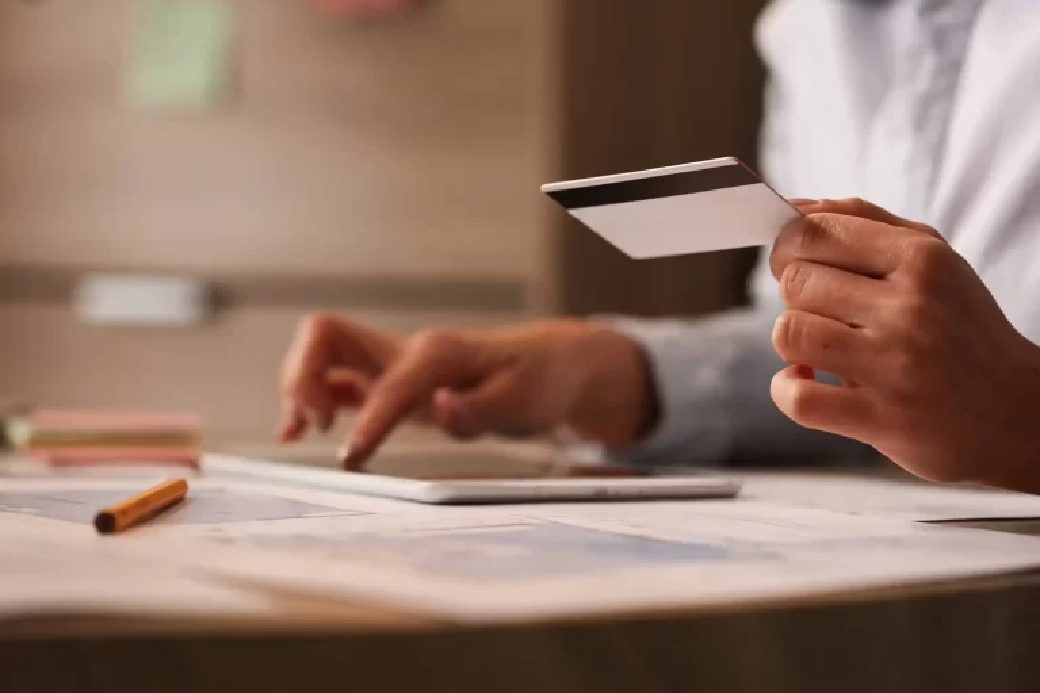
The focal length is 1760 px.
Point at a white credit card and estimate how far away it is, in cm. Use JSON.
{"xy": [677, 209], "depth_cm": 63.8}
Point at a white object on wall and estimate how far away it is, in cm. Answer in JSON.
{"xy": [142, 301], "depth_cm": 132.7}
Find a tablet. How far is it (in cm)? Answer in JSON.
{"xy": [493, 478], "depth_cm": 73.7}
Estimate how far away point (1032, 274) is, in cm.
79.5
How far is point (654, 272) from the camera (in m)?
1.424
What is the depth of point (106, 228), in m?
1.332
